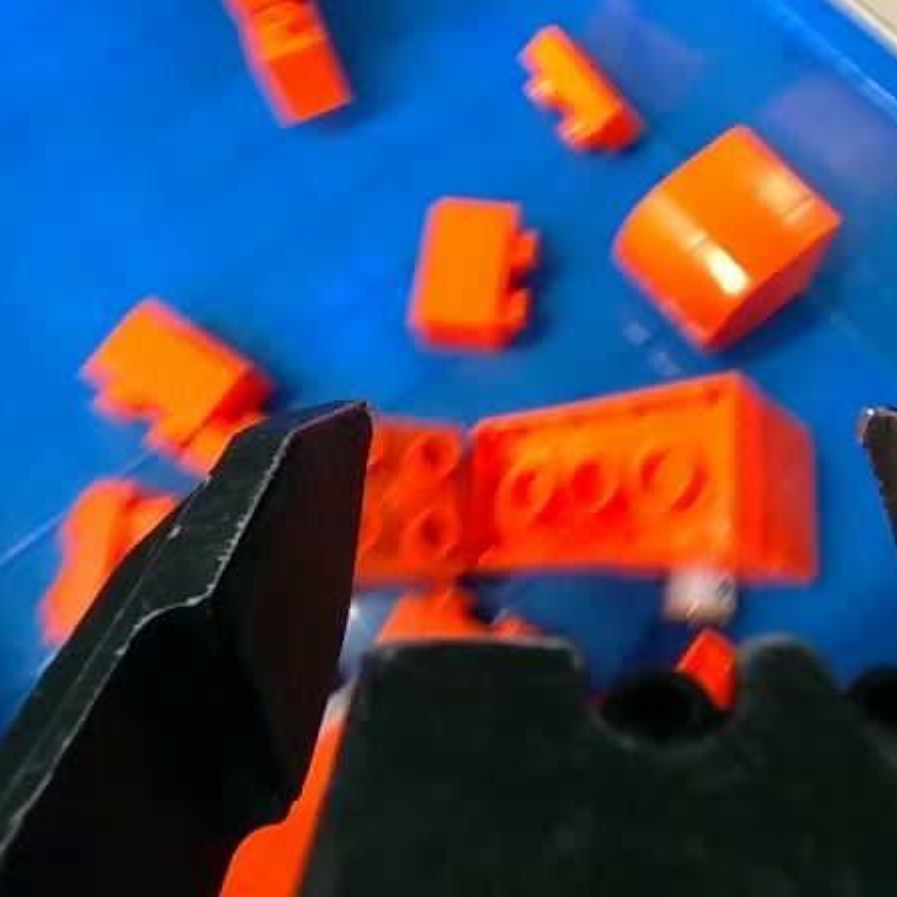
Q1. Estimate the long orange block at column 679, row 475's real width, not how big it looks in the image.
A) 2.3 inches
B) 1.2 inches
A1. B

